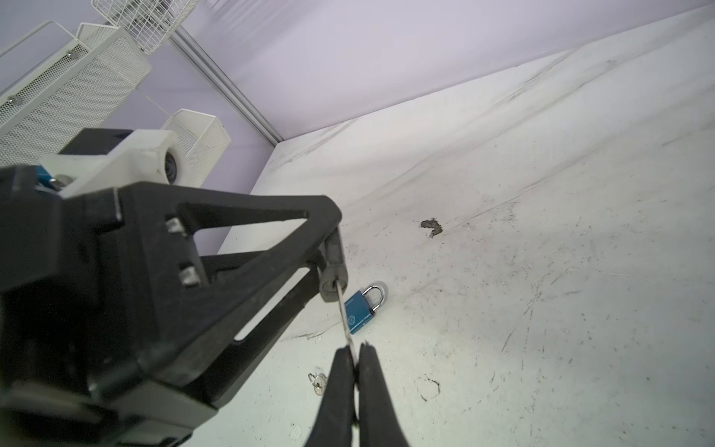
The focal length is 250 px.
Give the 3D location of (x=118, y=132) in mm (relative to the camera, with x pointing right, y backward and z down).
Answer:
(-130, -139, -43)

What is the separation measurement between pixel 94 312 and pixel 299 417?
303mm

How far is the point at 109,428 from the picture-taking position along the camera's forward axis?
0.211ft

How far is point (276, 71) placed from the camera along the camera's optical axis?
599 mm

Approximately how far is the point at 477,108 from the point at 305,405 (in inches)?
17.95

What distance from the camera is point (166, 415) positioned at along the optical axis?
74 mm

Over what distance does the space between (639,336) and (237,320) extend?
277 mm

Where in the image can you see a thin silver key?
[345,321]

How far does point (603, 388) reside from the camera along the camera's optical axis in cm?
18.3

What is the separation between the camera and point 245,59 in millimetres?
599

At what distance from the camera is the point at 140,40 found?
16.46 inches

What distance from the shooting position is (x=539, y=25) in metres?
0.365

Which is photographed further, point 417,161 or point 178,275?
point 417,161

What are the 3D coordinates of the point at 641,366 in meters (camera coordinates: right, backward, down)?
(0.206, -0.179, 0.100)

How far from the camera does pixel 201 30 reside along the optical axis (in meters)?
0.571

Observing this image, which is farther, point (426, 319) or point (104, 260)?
point (426, 319)

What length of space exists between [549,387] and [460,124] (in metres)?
0.328

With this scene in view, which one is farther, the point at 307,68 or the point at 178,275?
the point at 307,68
